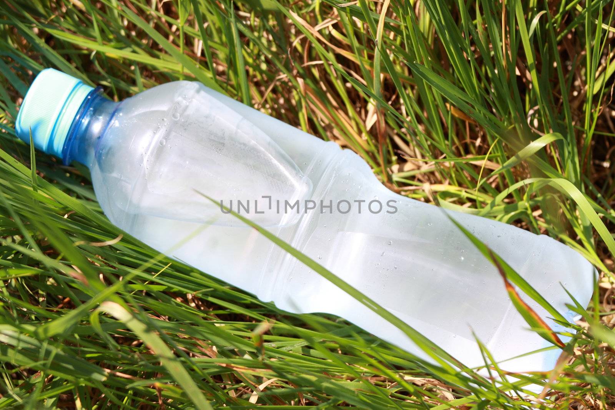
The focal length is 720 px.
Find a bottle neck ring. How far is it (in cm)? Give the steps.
Location: (88, 128)
Edges: (69, 164), (102, 88)
Span in pixels = √((102 − 69)² + (164 − 88)²) = 83 px
Physical span ≈ 3.2 cm
Distance from the camera = focal length × physical span ÷ span in pixels = 720 × 3.2 ÷ 83 = 27.8 cm
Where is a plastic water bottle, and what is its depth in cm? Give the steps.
Location: (304, 215)
Edges: (24, 103), (570, 318)
Span in pixels = √((570 − 24)² + (318 − 103)²) = 587 px
Physical span ≈ 22.6 cm
Distance from the camera = focal length × physical span ÷ span in pixels = 720 × 22.6 ÷ 587 = 27.7 cm
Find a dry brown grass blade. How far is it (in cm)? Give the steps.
Location: (526, 307)
Edges: (489, 251), (560, 347)
Span in pixels = √((560 − 489)² + (347 − 251)²) = 119 px
Physical span ≈ 3.7 cm
Distance from the camera = focal length × physical span ÷ span in pixels = 720 × 3.7 ÷ 119 = 22.4 cm
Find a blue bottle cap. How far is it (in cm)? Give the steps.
Location: (50, 110)
Edges: (34, 146), (66, 73)
Span in pixels = √((66 − 34)² + (146 − 73)²) = 80 px
Physical span ≈ 2.9 cm
Distance from the camera = focal length × physical span ÷ span in pixels = 720 × 2.9 ÷ 80 = 26.1 cm
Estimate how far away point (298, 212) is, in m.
0.28
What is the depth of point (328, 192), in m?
0.28
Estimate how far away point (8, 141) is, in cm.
29.7
